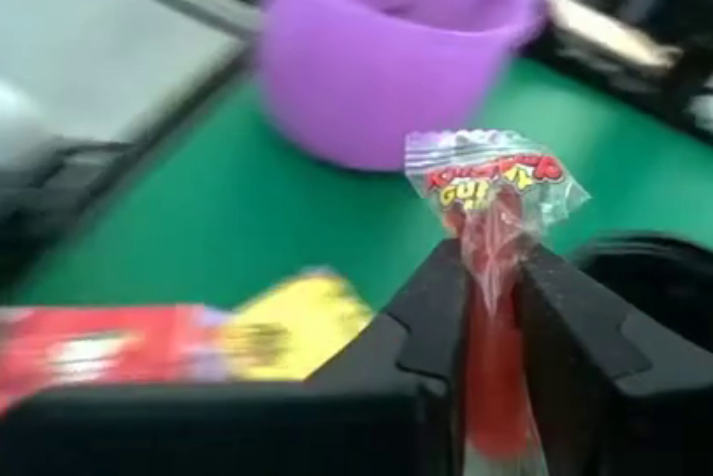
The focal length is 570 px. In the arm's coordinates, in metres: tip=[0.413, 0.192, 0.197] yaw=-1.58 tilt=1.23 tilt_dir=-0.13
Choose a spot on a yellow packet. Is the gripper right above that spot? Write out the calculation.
Yellow packet: pixel (281, 334)
Spot straight below the gripper: (483, 271)
Error right in the picture ≈ -0.029 m
Error up in the picture ≈ 0.085 m, after correcting for the viewing angle (in raw pixels, the point is below the landing spot)
Picture right, in the arm's axes = (cos(yaw), sin(yaw)) = (cos(-1.58), sin(-1.58)) = (-0.009, -1.000)
Picture up, in the arm's axes = (-sin(yaw), cos(yaw)) = (1.000, -0.009)
Move = error right × picture right + error up × picture up = -0.029 × (-0.009, -1.000) + 0.085 × (1.000, -0.009) = (0.085, 0.028) m
Goal = tip + move = (0.413, 0.192) + (0.085, 0.028) = (0.498, 0.220) m
Length of the move = √(0.085² + 0.028²) = 0.089 m
Lined up (within 0.02 m)? 0.089 ≥ 0.02, so no
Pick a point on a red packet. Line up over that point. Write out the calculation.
Red packet: pixel (60, 345)
Spot straight below the gripper: (483, 271)
Error right in the picture ≈ -0.116 m
Error up in the picture ≈ 0.059 m, after correcting for the viewing angle (in raw pixels, the point is below the landing spot)
Picture right, in the arm's axes = (cos(yaw), sin(yaw)) = (cos(-1.58), sin(-1.58)) = (-0.009, -1.000)
Picture up, in the arm's axes = (-sin(yaw), cos(yaw)) = (1.000, -0.009)
Move = error right × picture right + error up × picture up = -0.116 × (-0.009, -1.000) + 0.059 × (1.000, -0.009) = (0.060, 0.115) m
Goal = tip + move = (0.413, 0.192) + (0.060, 0.115) = (0.473, 0.307) m
Length of the move = √(0.060² + 0.115²) = 0.130 m
Lined up to begin with (within 0.02 m)? 0.130 ≥ 0.02, so no
